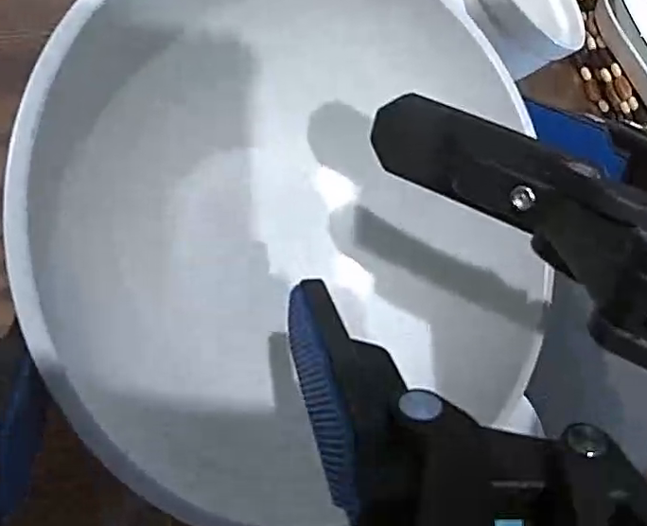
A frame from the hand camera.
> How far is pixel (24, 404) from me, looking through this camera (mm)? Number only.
80
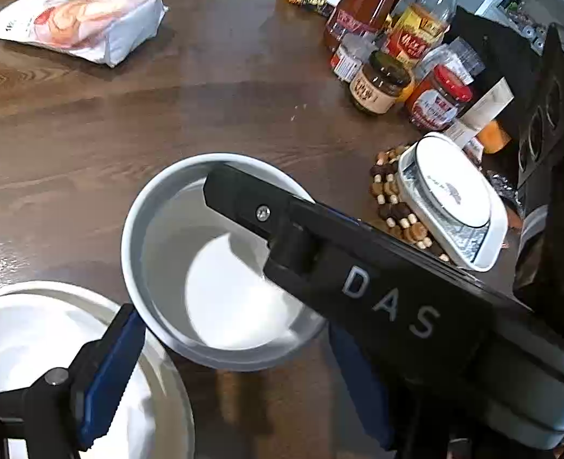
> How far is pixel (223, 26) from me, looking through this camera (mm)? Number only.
373
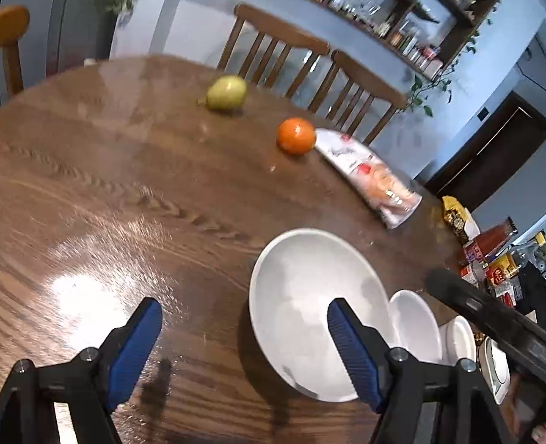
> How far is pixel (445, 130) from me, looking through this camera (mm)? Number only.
1238
